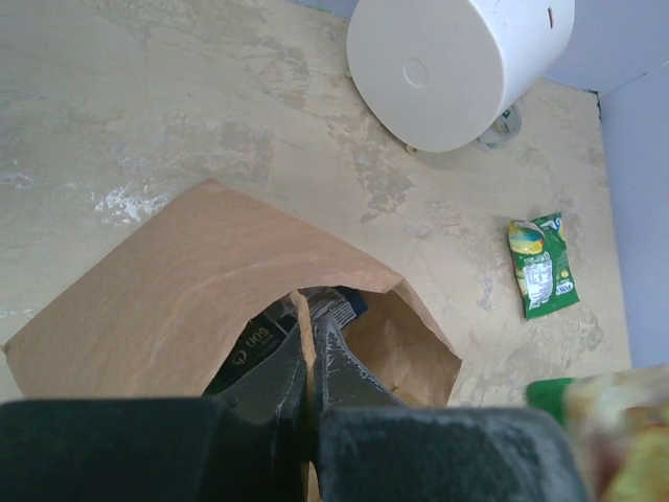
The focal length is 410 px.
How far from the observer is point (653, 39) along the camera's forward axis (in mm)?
735

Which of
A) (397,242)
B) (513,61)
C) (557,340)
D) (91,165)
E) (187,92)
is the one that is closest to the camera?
(513,61)

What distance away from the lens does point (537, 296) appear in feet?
2.23

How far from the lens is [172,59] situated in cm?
53.1

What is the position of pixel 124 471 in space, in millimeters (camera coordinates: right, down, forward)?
(-16, 16, 29)

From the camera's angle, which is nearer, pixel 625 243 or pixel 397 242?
pixel 397 242

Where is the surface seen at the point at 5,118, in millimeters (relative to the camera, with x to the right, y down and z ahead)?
(-372, -151, 448)

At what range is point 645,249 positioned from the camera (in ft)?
2.62

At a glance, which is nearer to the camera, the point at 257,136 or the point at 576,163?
the point at 257,136

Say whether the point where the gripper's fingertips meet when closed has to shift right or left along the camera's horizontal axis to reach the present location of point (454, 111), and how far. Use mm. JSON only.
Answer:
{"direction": "right", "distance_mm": 153}

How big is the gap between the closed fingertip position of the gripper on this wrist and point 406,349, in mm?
111

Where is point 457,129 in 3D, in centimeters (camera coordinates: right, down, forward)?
(15.3, -16.3, 52.7)

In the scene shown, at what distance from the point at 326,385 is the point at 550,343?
736 mm

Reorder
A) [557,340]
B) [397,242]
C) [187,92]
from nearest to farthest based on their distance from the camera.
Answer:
[187,92], [397,242], [557,340]

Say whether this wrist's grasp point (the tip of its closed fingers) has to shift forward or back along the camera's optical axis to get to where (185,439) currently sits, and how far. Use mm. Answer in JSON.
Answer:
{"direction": "back", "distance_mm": 117}

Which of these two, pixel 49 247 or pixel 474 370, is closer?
pixel 49 247

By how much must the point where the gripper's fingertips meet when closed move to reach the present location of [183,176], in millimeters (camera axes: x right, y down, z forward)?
(-190, -124, 364)

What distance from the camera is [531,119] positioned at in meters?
0.78

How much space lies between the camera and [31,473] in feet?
0.10

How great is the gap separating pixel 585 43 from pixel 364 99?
45.9cm

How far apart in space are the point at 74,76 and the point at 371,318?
47.6cm

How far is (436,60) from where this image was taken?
0.48 m

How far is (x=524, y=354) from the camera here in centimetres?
67.9

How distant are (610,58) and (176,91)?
80.0cm

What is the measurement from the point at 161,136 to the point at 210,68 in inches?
4.79

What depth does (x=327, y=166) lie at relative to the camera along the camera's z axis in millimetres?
593

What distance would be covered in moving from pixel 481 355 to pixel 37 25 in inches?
29.26
